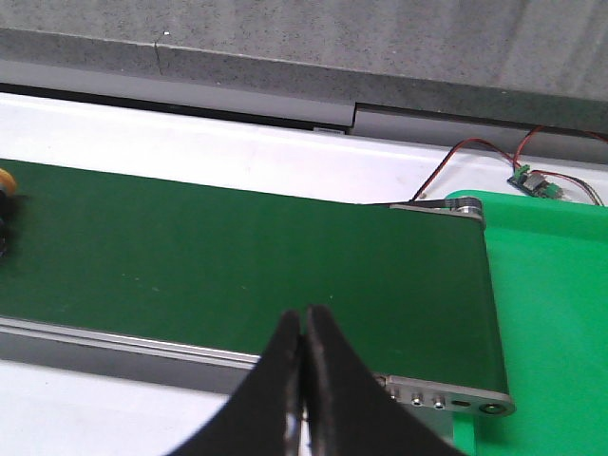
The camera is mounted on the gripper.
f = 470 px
<question>How far apart are the green tray at pixel (x=551, y=332) and pixel (x=146, y=332) in real space, point to point?</question>
<answer>about 328 millimetres</answer>
<question>The green tray at pixel (x=551, y=332) is less than 600 millimetres from camera, true?</question>
<answer>yep</answer>
<question>Of the two, pixel (x=281, y=414) and pixel (x=154, y=284), which is closest to the camera?</question>
<answer>pixel (x=281, y=414)</answer>
